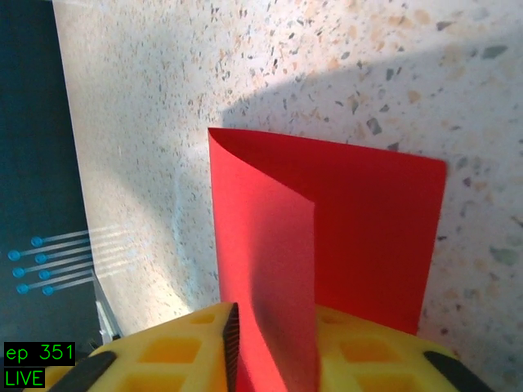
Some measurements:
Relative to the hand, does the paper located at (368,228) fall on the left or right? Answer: Right.
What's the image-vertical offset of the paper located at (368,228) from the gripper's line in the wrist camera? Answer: Up by 32 mm.
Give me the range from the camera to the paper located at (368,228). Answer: 76 mm.
